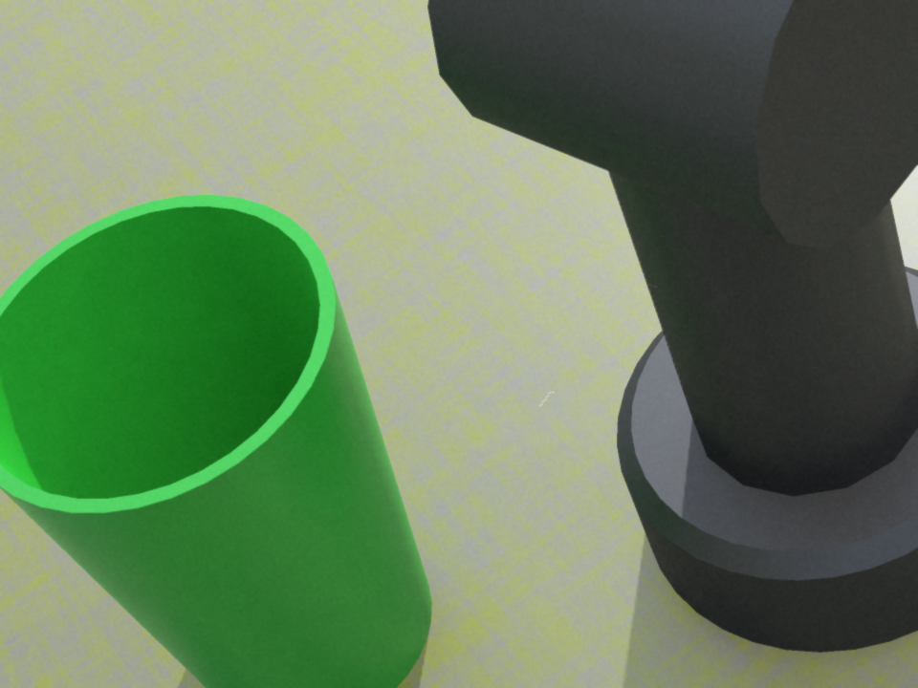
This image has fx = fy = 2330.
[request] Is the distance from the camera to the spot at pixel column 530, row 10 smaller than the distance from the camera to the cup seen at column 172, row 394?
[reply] Yep
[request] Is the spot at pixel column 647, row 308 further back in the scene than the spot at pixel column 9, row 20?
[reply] Nope
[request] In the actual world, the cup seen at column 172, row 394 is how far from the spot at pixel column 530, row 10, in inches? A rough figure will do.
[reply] It's about 6 inches.
